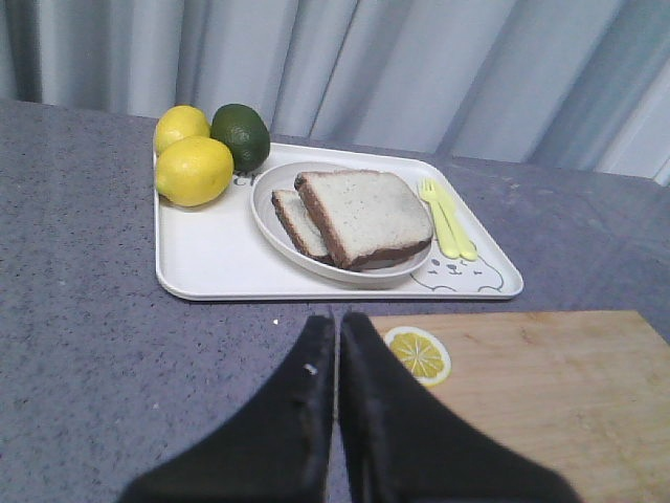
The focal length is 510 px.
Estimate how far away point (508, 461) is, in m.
0.063
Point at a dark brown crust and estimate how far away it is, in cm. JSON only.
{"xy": [296, 240], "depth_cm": 49.3}
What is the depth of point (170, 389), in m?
0.355
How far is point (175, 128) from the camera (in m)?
0.530
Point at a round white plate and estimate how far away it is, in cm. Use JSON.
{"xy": [280, 177], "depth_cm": 59.5}
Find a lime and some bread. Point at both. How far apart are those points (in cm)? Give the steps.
Lime: at (238, 126), depth ≈ 55.6 cm
Bread: at (369, 217), depth ≈ 50.1 cm
Difference across the image ≈ 17.0 cm
Depth difference = 55.6 − 50.1 = 5.5 cm
Straight-line distance = √(difference across the image² + depth difference²) = √(17.0² + 5.5²) = 17.9 cm
